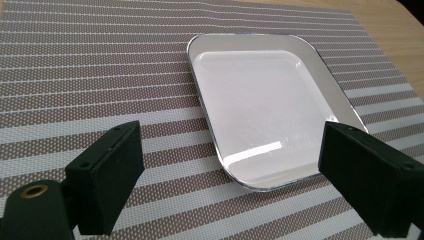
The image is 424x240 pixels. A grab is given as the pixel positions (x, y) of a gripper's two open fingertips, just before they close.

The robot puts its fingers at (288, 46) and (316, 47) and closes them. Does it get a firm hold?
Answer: No

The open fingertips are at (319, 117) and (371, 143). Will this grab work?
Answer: Yes

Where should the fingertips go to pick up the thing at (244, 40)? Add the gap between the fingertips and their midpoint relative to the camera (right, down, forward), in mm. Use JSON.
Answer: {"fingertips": [[179, 91], [205, 87]], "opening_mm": 24, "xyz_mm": [-17, -27, 189]}

